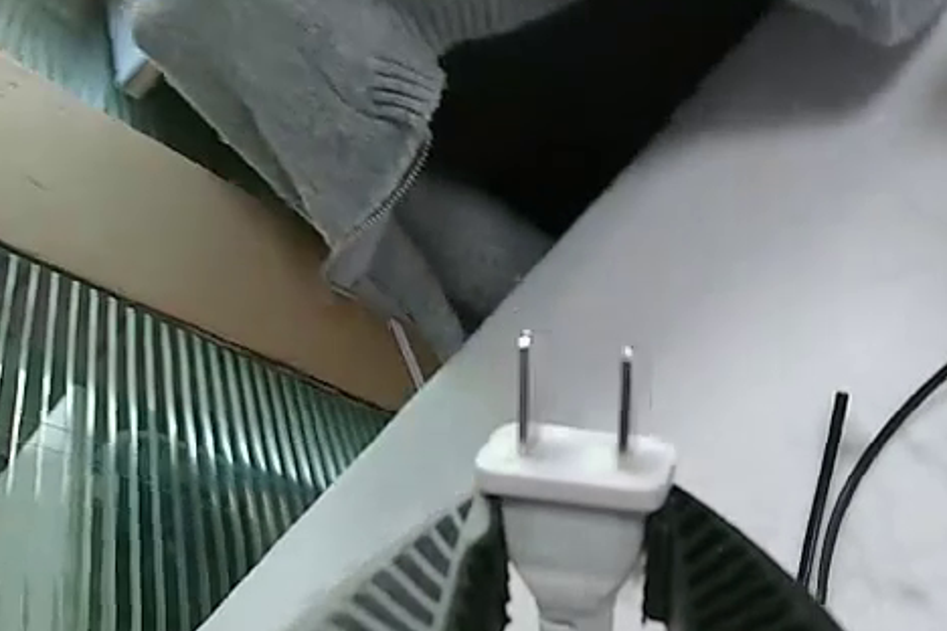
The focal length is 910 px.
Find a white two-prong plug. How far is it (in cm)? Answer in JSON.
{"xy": [577, 492], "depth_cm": 12.3}
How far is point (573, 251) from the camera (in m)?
0.543
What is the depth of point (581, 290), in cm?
52.7
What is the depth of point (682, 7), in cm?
47.8
